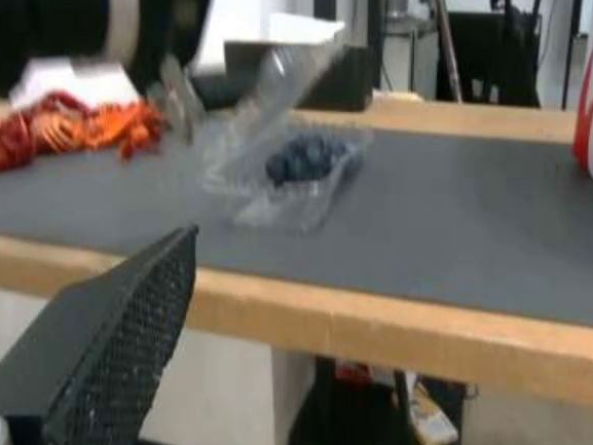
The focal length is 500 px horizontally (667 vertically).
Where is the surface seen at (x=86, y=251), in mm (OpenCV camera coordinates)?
(-137, 15, 350)

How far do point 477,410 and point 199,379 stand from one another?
0.79 m

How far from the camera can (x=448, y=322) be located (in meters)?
0.25

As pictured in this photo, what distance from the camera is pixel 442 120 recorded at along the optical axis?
2.343 feet

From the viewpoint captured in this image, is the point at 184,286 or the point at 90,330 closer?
the point at 90,330

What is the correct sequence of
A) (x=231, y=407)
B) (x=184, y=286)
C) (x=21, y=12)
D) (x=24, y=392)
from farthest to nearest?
(x=231, y=407) → (x=21, y=12) → (x=184, y=286) → (x=24, y=392)

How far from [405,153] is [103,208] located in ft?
1.02

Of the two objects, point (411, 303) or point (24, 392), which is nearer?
point (24, 392)

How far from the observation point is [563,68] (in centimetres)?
250.3

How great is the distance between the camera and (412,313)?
0.862 feet

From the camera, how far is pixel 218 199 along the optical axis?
0.43 m

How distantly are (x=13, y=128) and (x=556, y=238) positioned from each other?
0.51 meters

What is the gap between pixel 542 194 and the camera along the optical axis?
0.42 meters

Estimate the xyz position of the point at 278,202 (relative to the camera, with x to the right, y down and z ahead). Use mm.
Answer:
(-13, -11, 408)

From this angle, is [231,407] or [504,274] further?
[231,407]

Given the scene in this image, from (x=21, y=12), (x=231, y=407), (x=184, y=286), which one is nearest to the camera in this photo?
(x=184, y=286)

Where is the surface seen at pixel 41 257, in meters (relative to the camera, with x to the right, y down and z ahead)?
(-0.164, 0.017, 0.346)

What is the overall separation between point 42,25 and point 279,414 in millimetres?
1074

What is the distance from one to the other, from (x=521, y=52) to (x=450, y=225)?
1.89 metres

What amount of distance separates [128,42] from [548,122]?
24.53 inches

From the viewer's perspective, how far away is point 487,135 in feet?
2.06

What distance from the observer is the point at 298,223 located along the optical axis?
1.235 ft

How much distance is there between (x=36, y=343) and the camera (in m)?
0.08
